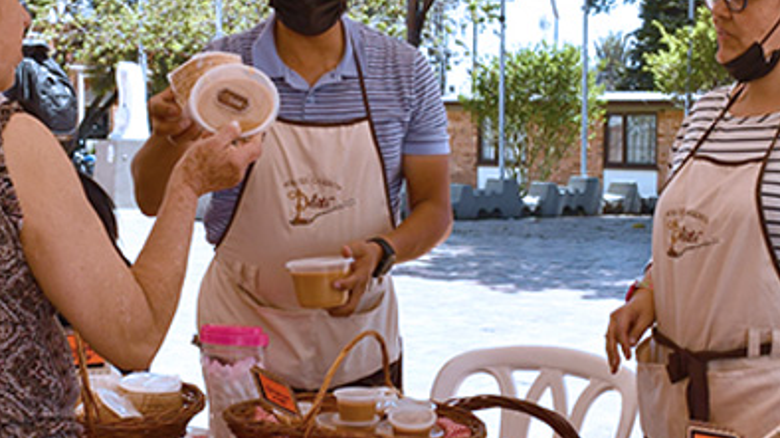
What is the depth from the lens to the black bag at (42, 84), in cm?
439.5
